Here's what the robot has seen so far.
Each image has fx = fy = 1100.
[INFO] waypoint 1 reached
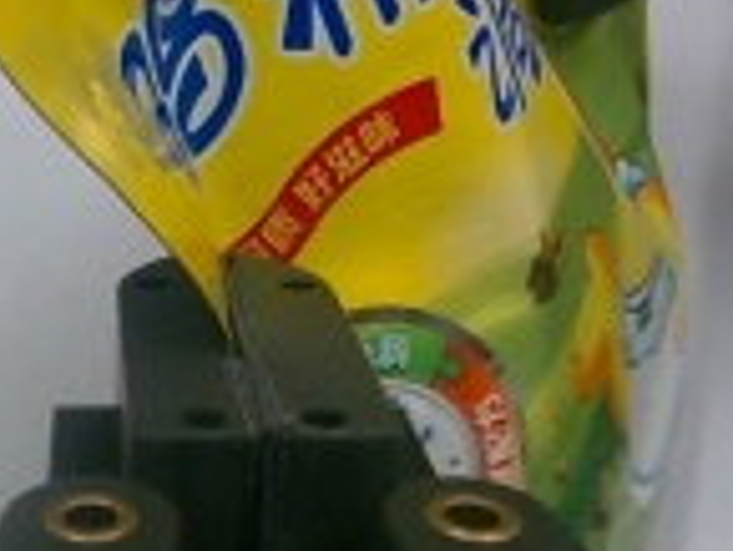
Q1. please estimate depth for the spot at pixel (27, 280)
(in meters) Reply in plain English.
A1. It's 0.239 m away.

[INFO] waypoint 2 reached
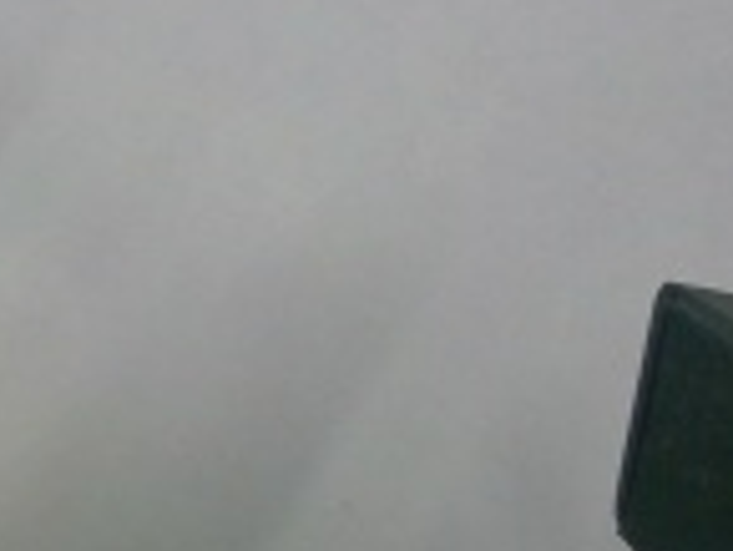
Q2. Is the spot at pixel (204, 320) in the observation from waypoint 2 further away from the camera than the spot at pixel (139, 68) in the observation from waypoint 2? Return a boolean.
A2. False

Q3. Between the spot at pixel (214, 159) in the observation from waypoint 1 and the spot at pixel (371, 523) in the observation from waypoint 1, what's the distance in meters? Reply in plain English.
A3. Straight line: 0.051 m.

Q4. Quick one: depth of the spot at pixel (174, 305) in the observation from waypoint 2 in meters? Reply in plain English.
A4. Somewhere near 0.151 m.

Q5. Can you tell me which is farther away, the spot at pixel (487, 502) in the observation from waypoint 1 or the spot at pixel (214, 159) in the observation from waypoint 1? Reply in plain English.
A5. It's the spot at pixel (214, 159) in the observation from waypoint 1.

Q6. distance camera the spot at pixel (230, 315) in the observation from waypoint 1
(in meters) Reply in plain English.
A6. 0.107 m.

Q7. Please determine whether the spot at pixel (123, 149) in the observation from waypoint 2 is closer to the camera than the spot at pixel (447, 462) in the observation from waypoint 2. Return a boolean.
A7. False

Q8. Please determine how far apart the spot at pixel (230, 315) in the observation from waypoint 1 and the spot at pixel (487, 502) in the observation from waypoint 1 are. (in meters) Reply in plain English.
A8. It's about 0.036 m.

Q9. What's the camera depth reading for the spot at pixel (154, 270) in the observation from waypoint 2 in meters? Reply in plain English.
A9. About 0.154 m from the camera.

